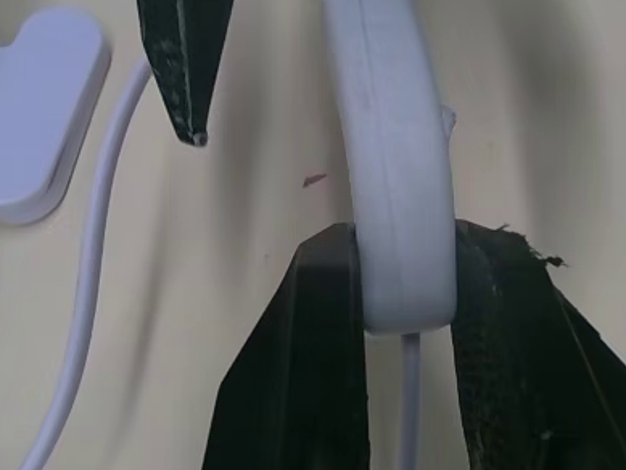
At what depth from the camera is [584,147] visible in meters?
0.159

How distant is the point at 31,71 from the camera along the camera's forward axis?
18.7 centimetres

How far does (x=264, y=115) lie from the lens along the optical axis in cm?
18.5

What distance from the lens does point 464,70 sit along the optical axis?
0.177 meters

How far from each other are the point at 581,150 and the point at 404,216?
10.0 centimetres

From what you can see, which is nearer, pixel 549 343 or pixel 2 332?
pixel 549 343

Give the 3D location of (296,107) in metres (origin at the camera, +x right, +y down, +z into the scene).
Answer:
(-0.005, -0.038, 0.184)

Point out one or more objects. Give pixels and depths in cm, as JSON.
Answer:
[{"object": "switch", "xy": [390, 174], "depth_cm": 8.2}]

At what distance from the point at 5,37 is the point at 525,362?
21.0cm

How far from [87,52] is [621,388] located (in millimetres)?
178

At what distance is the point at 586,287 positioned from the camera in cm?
14.6

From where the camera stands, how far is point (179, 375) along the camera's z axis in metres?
0.161

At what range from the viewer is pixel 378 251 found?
81mm

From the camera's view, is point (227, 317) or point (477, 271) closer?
point (477, 271)

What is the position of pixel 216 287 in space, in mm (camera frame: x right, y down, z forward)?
(-25, 13, 168)

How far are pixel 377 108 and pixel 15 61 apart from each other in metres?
0.144

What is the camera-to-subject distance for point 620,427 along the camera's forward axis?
0.200 feet

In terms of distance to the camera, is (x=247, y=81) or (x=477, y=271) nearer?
(x=477, y=271)
